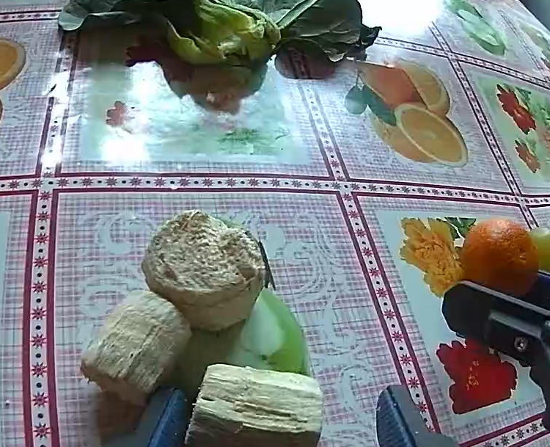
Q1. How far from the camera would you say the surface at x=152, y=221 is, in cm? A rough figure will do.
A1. 16 cm

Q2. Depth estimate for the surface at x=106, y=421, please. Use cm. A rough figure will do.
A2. 11 cm

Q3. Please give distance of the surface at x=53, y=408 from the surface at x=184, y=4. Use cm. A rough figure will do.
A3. 20 cm

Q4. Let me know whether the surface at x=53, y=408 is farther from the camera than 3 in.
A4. yes

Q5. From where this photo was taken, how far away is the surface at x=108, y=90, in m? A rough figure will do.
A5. 0.19 m

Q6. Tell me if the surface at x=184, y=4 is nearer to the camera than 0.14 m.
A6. no

